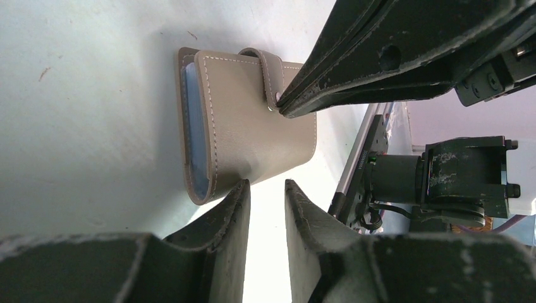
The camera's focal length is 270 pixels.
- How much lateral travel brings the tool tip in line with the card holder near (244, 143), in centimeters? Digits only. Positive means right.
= -1
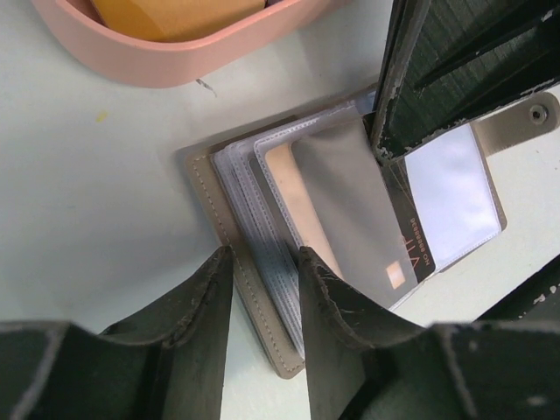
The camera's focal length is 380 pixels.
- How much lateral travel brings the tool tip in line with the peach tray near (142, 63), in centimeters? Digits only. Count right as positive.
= -4
